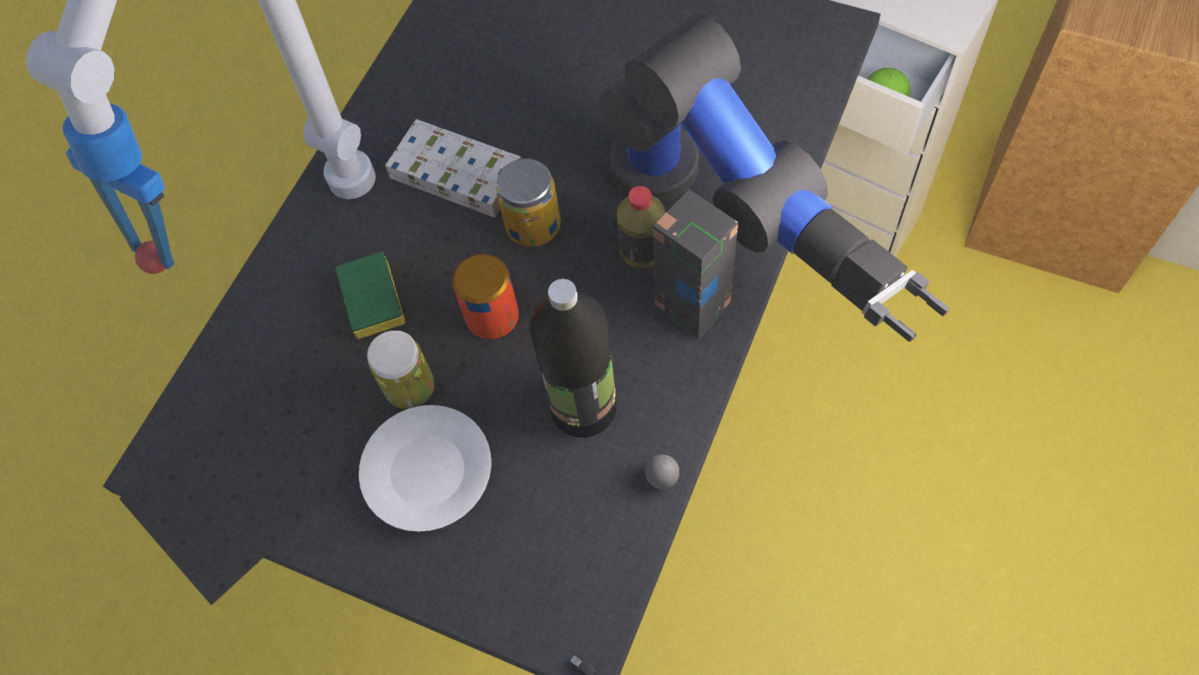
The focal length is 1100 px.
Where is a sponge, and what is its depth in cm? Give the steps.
Location: (370, 295)
Endpoints: (344, 302), (395, 288)
Size in the image = √((395 − 344)² + (302 − 288)²) = 53 px
Physical size ≈ 7.1 cm
Distance = focal length × physical size ÷ size in the image = 1100 × 7.1 ÷ 53 = 147.4 cm
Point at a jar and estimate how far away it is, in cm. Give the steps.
Location: (528, 202)
Endpoints: (518, 159), (539, 245)
Size in the image = √((539 − 518)² + (245 − 159)²) = 89 px
Physical size ≈ 12.6 cm
Distance = focal length × physical size ÷ size in the image = 1100 × 12.6 ÷ 89 = 155.7 cm
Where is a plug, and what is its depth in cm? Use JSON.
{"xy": [582, 666], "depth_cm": 128.4}
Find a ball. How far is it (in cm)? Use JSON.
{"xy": [662, 471], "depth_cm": 135.5}
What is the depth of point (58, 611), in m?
2.226
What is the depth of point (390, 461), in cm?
142.1
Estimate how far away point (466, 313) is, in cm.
144.5
